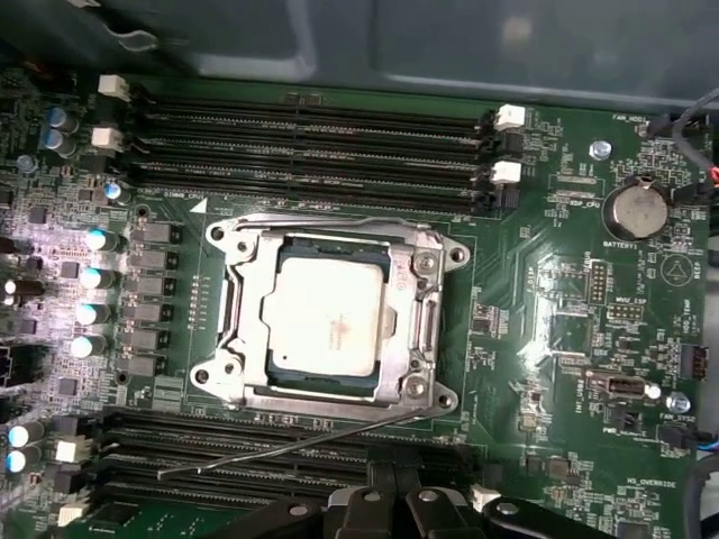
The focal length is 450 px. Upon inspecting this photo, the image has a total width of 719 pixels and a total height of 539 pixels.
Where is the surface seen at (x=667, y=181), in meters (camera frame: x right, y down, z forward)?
(0.121, -0.037, 0.172)

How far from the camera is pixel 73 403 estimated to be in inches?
6.85

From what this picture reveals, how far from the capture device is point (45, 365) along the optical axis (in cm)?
17.5

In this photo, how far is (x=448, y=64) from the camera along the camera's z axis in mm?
157

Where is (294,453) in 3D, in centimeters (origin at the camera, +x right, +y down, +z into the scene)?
(-2.4, 6.7, 16.7)

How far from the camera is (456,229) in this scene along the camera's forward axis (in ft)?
0.57

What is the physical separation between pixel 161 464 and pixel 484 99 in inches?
7.45

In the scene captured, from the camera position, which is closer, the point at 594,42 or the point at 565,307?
the point at 594,42

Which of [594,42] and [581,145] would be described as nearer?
[594,42]

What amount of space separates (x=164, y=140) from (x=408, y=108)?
9.8 cm

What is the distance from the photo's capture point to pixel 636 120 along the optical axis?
0.17 metres

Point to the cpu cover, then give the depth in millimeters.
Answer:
[424,326], 165 millimeters

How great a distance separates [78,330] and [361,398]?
11.5cm

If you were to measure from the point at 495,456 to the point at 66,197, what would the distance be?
0.650ft

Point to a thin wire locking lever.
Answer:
(293, 448)

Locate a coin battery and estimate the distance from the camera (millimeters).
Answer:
[637, 209], 165 millimeters

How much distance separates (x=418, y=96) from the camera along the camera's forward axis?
6.90 inches

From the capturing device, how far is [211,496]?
0.17 m

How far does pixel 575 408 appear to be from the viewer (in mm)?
168
